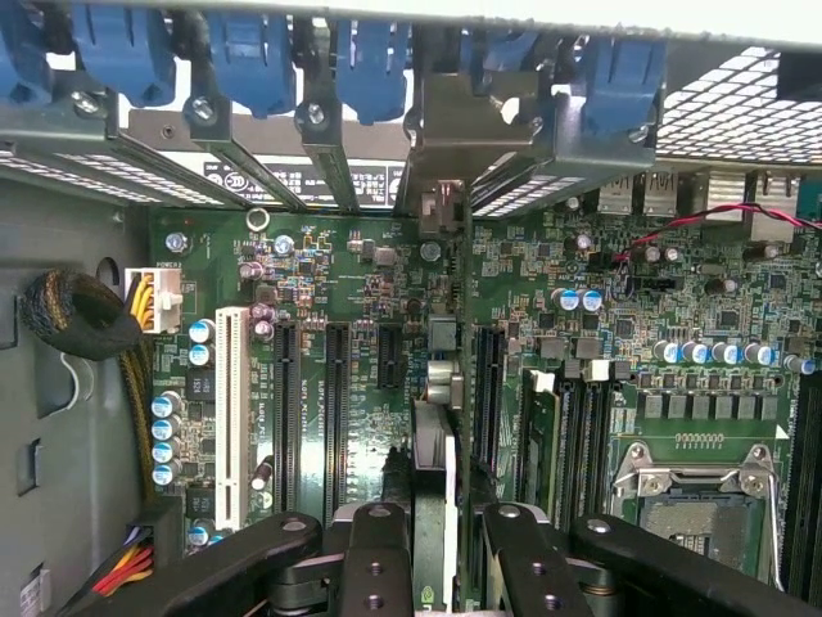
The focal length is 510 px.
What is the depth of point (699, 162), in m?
0.170
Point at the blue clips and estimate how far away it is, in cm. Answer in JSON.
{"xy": [251, 58], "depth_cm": 7.7}
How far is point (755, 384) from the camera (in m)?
0.217
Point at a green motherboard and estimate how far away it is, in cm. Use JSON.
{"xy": [361, 270], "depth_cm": 20.3}
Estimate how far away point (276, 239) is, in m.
0.199
